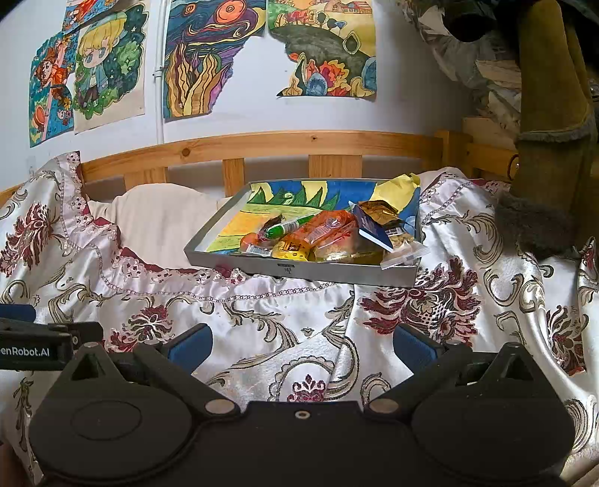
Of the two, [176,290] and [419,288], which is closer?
[419,288]

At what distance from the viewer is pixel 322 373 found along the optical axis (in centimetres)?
21.0

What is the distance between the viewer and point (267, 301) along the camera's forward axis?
34.6 centimetres

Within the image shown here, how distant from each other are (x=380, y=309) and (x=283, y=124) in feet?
1.67

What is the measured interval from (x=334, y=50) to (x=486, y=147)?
413 millimetres

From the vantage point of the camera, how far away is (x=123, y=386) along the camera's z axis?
50mm

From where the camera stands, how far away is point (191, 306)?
1.096 ft

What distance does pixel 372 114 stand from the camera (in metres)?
0.60

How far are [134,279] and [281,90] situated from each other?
51.3 cm

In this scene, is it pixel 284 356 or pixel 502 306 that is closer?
pixel 284 356

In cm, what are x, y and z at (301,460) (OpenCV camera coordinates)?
(0.0, 3.5, 3.9)

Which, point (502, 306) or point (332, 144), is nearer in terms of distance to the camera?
point (502, 306)

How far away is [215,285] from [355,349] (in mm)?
232

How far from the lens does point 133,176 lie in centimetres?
56.7

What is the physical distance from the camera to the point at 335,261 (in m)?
0.34

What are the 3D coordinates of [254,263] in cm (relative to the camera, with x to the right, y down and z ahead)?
(-6.7, 0.7, 38.6)

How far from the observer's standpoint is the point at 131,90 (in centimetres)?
52.6

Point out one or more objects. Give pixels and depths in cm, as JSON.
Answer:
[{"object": "wooden bed rail", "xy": [262, 146], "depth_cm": 56.4}, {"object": "dark blue packet", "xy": [373, 229], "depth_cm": 32.6}, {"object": "floral satin bedspread", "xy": [431, 307], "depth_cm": 27.9}, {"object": "green-and-white tube", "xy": [290, 227], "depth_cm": 41.1}, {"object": "yellow packet", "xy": [292, 249], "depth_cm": 38.6}, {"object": "grey metal tray", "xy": [300, 271], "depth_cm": 36.5}]
